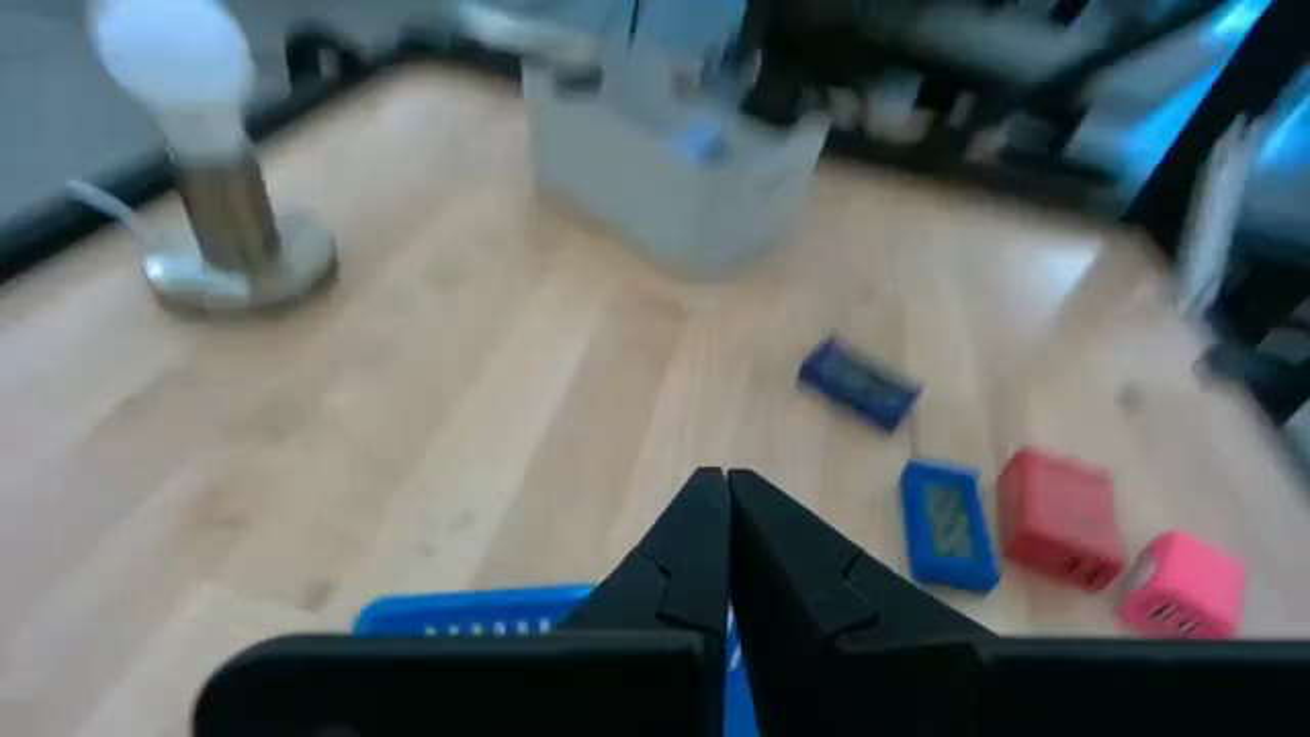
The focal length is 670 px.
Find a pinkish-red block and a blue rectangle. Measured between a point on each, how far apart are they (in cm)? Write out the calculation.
Pinkish-red block: at (1190, 580), depth ≈ 27.9 cm
Blue rectangle: at (952, 555), depth ≈ 29.5 cm
Difference across the image ≈ 9.5 cm
Depth difference = 29.5 − 27.9 = 1.6 cm
Total distance = √(difference across the image² + depth difference²) = √(9.5² + 1.6²) = 9.6 cm
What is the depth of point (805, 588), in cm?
6.6
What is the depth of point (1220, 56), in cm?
75.6
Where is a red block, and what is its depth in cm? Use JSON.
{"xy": [1061, 535], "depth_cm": 29.5}
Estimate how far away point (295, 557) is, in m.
0.264
